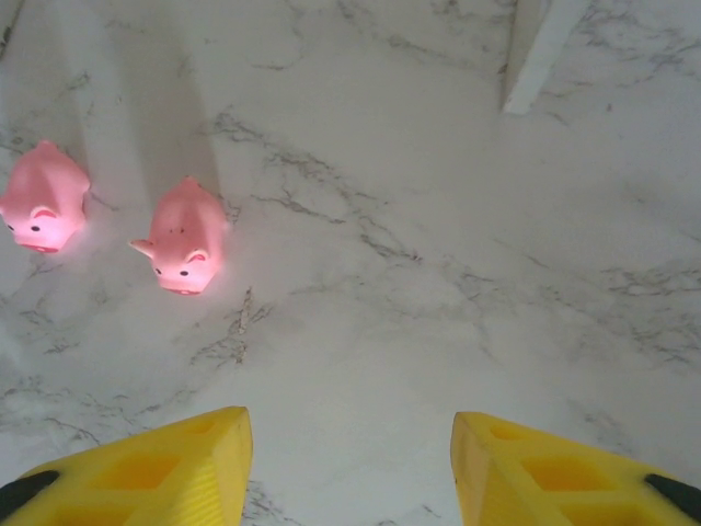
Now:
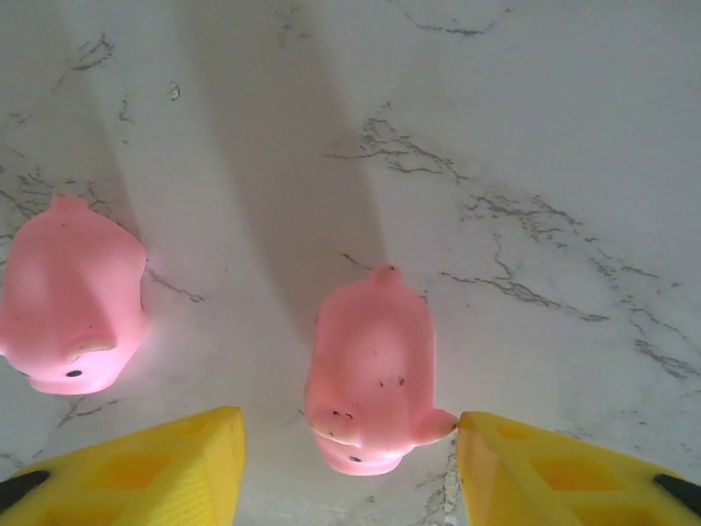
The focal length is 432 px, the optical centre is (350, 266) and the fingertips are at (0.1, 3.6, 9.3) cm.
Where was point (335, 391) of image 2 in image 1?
[151, 234]
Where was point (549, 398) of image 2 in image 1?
[306, 267]
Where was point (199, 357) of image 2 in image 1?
[110, 240]
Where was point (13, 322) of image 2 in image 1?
[10, 198]
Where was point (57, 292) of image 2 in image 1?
[33, 185]
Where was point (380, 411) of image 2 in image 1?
[167, 243]
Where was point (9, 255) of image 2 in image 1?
[13, 169]
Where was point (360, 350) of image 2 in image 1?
[166, 214]
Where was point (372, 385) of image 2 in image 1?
[166, 230]
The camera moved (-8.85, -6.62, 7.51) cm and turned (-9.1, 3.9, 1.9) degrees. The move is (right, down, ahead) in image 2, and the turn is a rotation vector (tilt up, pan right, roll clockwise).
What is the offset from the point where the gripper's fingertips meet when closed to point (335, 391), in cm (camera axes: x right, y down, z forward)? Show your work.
Same point in image 1: (151, 234)
Lens distortion: small
With the camera's turn undone = (151, 234) rotated by (9.1, -3.9, -1.9) degrees = (107, 169)
Disparity in x = 107 − 335 = -228 px
Pixels from centre = 107 − 350 = -243 px
Depth = (focal length × move right − pixels from centre × move ahead) / disparity = (432 × (-8.85) − (-243) × 7.51) / (-228) = (-3823.2 − (-1824.93)) / (-228) = -1998.27 / (-228) = 8.8 cm
Right of the camera = (x − centre x) × depth / focal length = (335 − 350) × 8.8 / 432 = -0.3 cm
Down from the camera = (y − centre y) × depth / focal length = (391 − 266) × 8.8 / 432 = 2.5 cm
Offset = (right, down, depth) − fingertips = (-0.3, 2.5, 8.8) − (0.1, 3.6, 9.3) = (-0.4, -1.1, -0.5) cm
Between the fingers? maybe
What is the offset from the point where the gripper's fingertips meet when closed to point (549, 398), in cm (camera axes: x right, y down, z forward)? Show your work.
Same point in image 1: (306, 267)
Lens distortion: small
With the camera's turn undone = (306, 267) rotated by (9.1, -3.9, -1.9) degrees = (274, 199)
Disparity in x = 274 − 549 = -275 px
Pixels from centre = 274 − 350 = -76 px
Depth = (focal length × move right − pixels from centre × move ahead) / disparity = (432 × (-8.85) − (-76) × 7.51) / (-275) = (-3823.2 − (-570.76)) / (-275) = -3252.44 / (-275) = 11.8 cm
Right of the camera = (x − centre x) × depth / focal length = (549 − 350) × 11.8 / 432 = 5.4 cm
Down from the camera = (y − centre y) × depth / focal length = (398 − 266) × 11.8 / 432 = 3.6 cm
Offset = (right, down, depth) − fingertips = (5.4, 3.6, 11.8) − (0.1, 3.6, 9.3) = (5.3, 0.0, 2.5) cm
Between the fingers? no
